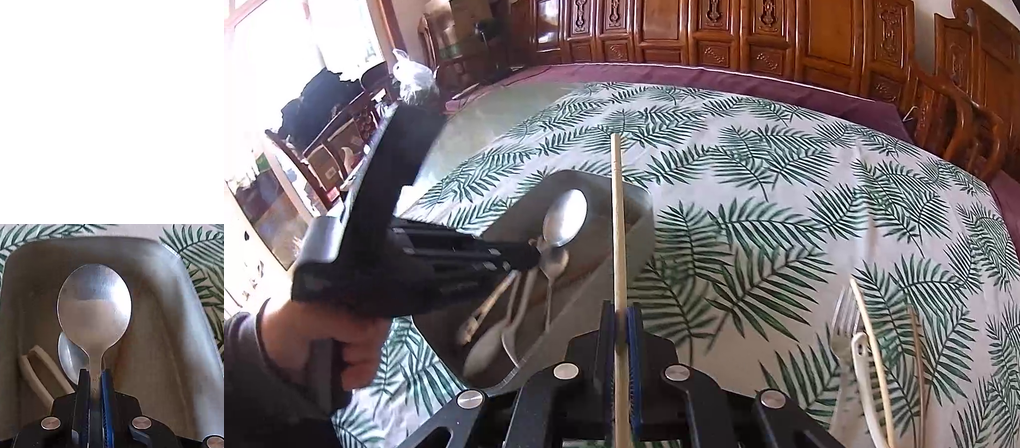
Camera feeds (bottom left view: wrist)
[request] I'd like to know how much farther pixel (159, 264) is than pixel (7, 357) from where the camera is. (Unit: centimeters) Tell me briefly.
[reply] 5 cm farther.
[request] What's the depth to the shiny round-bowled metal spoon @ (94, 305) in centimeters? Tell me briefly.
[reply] Roughly 14 cm from the viewpoint.
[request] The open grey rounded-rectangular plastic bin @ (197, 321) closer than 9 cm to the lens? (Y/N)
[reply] N
